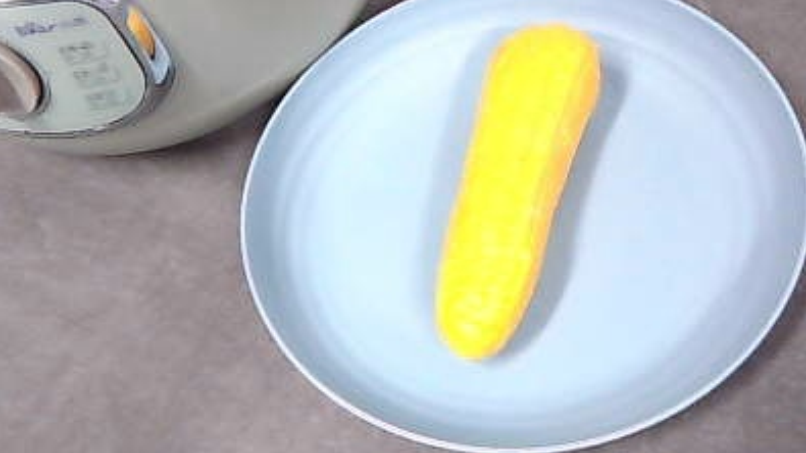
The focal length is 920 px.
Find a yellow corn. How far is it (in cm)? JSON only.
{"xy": [541, 80], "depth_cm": 33.2}
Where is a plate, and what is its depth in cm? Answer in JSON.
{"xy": [682, 229], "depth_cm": 33.5}
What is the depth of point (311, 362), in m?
0.33
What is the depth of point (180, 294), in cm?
38.2
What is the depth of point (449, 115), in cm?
37.7
